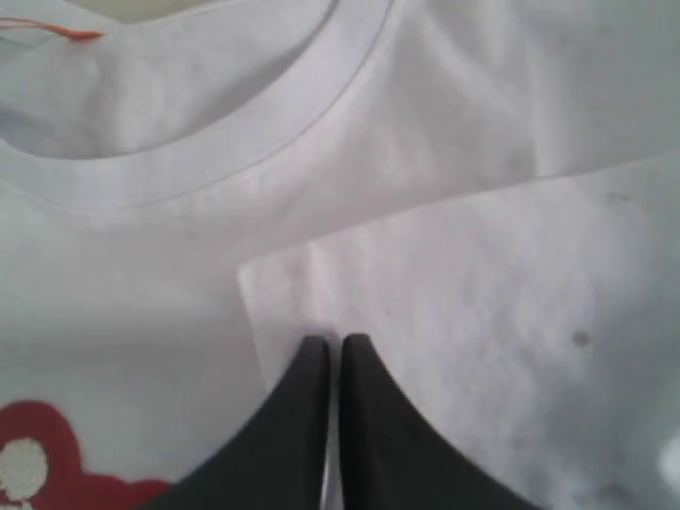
The surface at (x=323, y=163) appears at a camera distance of 157 mm.
Along the viewing axis, the surface at (x=96, y=452) lies beyond the surface at (x=621, y=241) by 27 mm.
Measured in 3D, the distance from the surface at (x=621, y=241) to the surface at (x=558, y=223) is 15 mm.
Of the two, the surface at (x=95, y=149) and the surface at (x=318, y=176), the farther is the surface at (x=95, y=149).
From the camera's viewpoint, the farther of the surface at (x=558, y=223) and the surface at (x=105, y=132) is the surface at (x=105, y=132).
The surface at (x=318, y=176) lies at a distance from the surface at (x=323, y=163) of about 4 mm.
